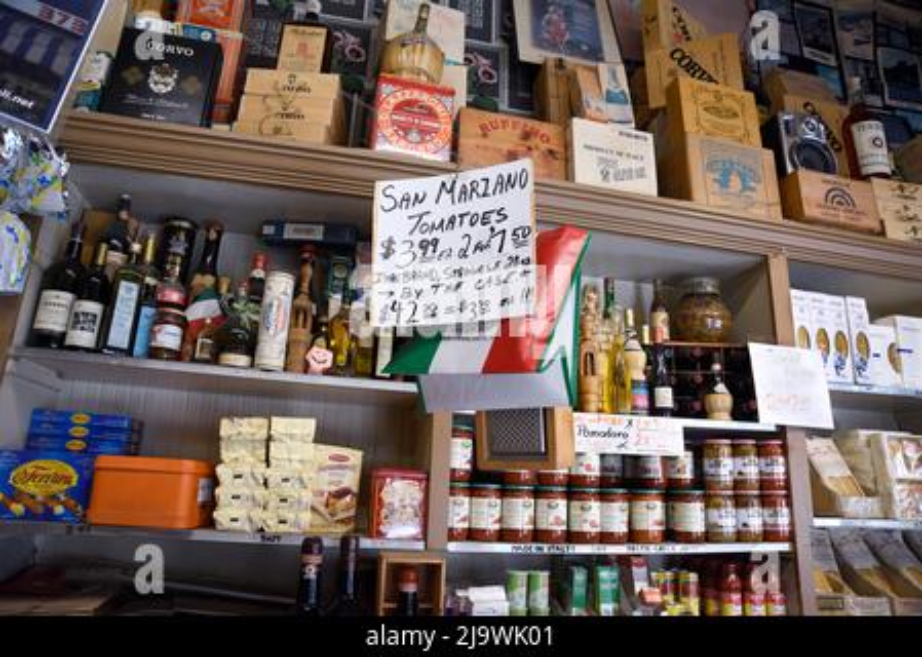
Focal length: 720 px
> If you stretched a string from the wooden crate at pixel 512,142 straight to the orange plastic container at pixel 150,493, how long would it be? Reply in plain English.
The wooden crate at pixel 512,142 and the orange plastic container at pixel 150,493 sit about 1.22 meters from each other.
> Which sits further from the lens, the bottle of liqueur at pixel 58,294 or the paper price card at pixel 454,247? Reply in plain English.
Of the paper price card at pixel 454,247 and the bottle of liqueur at pixel 58,294, the one with the larger depth is the bottle of liqueur.
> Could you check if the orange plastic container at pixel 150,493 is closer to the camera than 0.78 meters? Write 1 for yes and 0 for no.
0
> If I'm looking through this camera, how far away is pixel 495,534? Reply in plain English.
The depth at pixel 495,534 is 1.74 meters.
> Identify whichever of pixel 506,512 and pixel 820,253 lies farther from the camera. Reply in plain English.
Of pixel 506,512 and pixel 820,253, the more distant from the viewpoint is pixel 820,253.
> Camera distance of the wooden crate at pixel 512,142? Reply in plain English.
The camera is separated from the wooden crate at pixel 512,142 by 1.91 meters.
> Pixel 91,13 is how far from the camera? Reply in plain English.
Measured from the camera, pixel 91,13 is 1.43 meters away.
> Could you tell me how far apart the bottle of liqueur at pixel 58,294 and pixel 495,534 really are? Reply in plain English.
The segment joining the bottle of liqueur at pixel 58,294 and pixel 495,534 has a length of 1.17 meters.
